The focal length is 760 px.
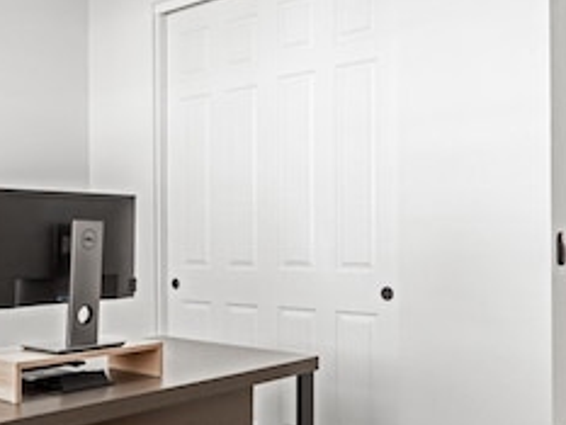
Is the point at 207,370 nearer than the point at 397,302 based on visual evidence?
Yes

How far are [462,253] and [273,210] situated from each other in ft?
3.40

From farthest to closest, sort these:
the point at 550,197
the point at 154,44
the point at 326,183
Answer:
the point at 154,44 → the point at 326,183 → the point at 550,197

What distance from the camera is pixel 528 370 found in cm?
295

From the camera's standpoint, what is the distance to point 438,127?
127 inches

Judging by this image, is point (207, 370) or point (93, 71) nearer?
point (207, 370)

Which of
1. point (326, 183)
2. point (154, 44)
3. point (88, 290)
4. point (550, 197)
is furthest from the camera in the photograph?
point (154, 44)

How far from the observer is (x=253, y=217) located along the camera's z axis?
3.89 m

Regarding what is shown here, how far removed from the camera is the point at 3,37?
411cm

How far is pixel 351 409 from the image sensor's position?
350cm

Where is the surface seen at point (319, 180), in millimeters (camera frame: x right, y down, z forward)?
(159, -146, 3636)

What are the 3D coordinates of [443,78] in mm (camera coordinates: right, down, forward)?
(637, -540, 3202)

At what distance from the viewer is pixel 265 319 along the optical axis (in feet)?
12.6

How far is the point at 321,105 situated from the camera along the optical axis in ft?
11.9

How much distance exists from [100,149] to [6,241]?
269 centimetres

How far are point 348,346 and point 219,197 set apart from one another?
3.50ft

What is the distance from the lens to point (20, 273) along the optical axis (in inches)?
76.6

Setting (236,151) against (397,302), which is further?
(236,151)

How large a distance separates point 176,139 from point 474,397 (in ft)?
6.95

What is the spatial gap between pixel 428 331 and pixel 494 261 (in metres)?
0.40

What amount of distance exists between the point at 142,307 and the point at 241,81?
1.43m

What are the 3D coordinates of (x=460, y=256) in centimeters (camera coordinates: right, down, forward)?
(70, 18, 314)

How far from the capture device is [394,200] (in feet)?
11.1
